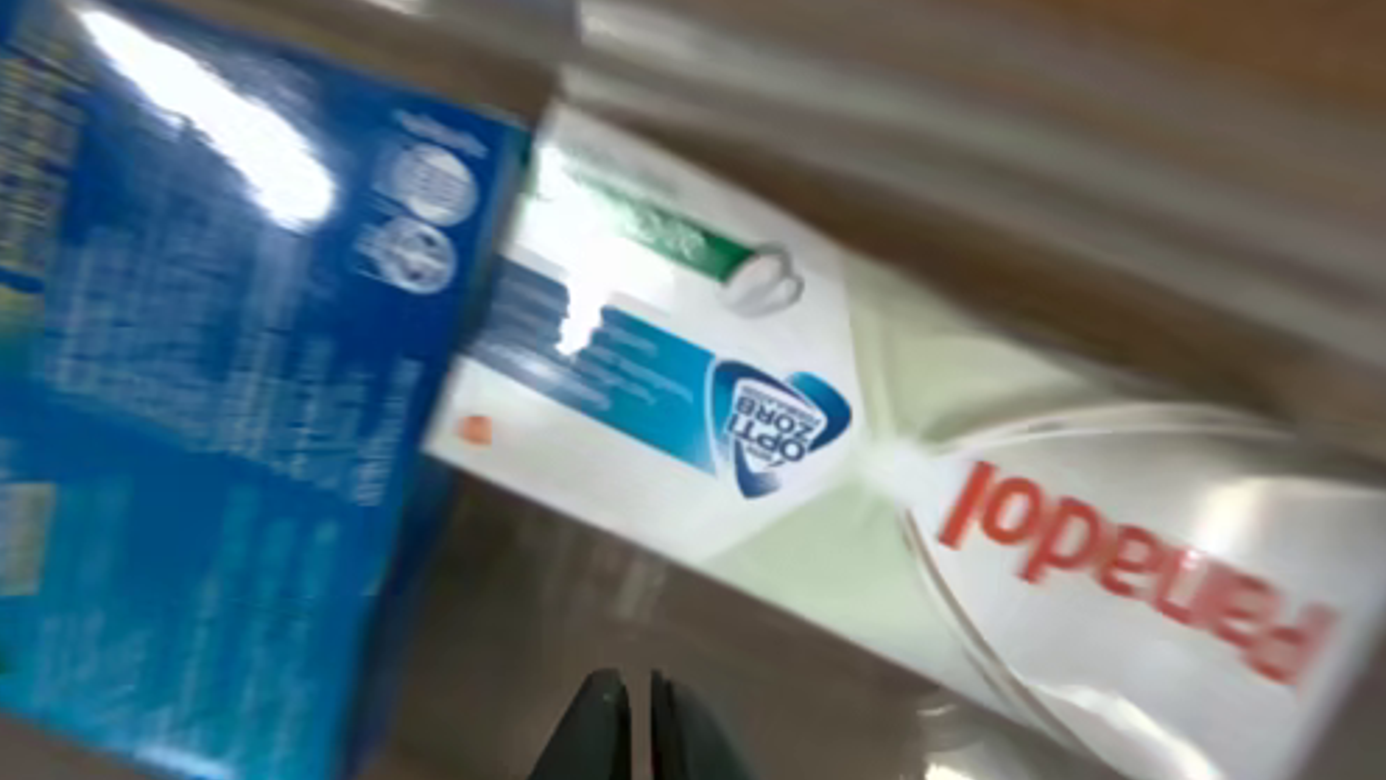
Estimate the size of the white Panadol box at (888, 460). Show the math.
Physical size ≈ 11.7 cm
Endpoints: (495, 284), (1357, 670)
Size in the image = √((1357 - 495)² + (670 - 284)²) = 944 px
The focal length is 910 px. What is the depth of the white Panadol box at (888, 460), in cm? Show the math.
Depth = focal length × physical size / size in the image = 910 × 11.7 / 944 = 11.3 cm
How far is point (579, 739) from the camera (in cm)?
7.5
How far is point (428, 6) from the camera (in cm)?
14.9
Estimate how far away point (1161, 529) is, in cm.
10.8
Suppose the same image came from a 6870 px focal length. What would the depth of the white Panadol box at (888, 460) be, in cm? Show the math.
Depth = focal length × physical size / size in the image = 6870 × 11.7 / 944 = 85.1 cm
